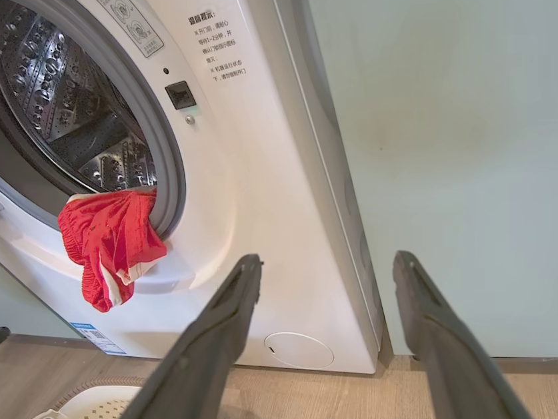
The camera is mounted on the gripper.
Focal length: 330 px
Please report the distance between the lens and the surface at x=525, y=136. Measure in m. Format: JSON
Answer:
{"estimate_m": 0.211}
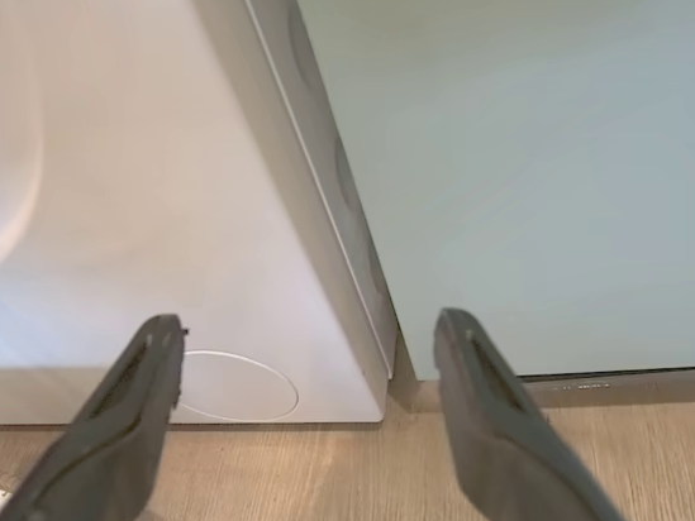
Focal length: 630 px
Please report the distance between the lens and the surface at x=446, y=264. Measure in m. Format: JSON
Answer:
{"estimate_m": 0.339}
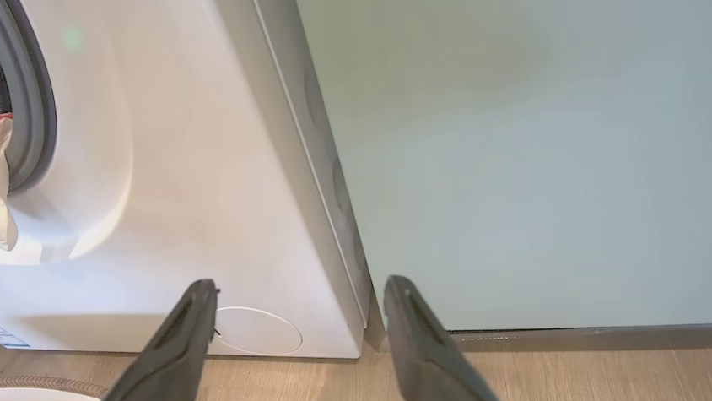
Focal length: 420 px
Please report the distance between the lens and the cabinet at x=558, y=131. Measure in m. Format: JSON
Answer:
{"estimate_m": 0.246}
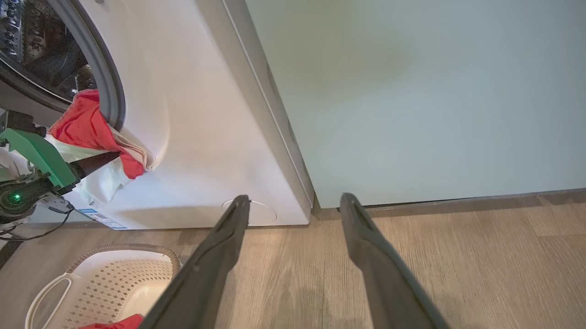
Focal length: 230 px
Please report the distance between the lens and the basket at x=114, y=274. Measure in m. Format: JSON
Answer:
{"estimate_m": 0.465}
